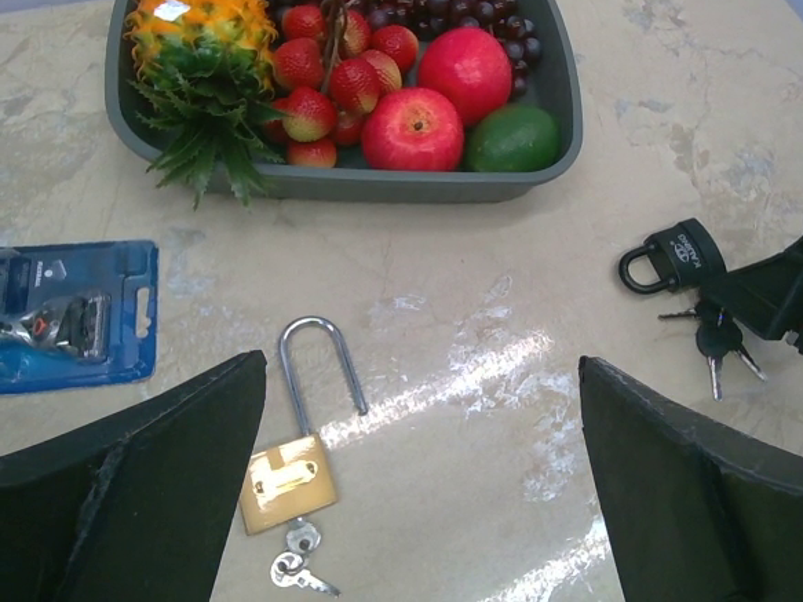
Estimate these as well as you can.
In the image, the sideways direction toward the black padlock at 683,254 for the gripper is right.
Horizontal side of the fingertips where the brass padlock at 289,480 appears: left
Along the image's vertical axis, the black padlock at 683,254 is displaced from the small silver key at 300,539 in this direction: up.
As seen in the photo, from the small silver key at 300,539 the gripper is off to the right.
